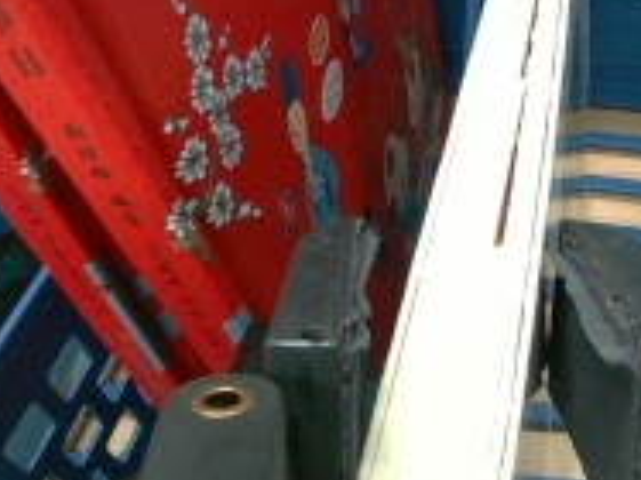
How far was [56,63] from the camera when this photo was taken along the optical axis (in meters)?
0.085

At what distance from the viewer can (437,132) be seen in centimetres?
26.8

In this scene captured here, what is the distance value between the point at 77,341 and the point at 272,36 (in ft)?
0.291

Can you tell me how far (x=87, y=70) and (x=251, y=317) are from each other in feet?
0.172

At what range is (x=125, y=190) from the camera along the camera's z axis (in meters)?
0.099

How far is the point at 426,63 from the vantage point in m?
0.256

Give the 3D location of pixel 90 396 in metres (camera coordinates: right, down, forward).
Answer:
(-0.055, 0.038, 0.186)

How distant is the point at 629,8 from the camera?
10.49 inches

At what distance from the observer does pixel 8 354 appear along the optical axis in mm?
156

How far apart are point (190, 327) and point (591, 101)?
0.226 metres

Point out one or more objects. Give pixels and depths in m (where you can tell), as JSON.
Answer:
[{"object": "red book", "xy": [238, 29], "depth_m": 0.120}, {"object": "white book", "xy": [495, 166]}]

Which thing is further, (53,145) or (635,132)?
(635,132)

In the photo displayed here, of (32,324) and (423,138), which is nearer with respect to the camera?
(32,324)

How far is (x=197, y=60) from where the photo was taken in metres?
0.108

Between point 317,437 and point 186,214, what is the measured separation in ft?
0.142

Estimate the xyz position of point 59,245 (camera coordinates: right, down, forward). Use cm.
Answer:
(-4.3, 0.1, 13.1)

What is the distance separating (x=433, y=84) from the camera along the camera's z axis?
0.866 feet
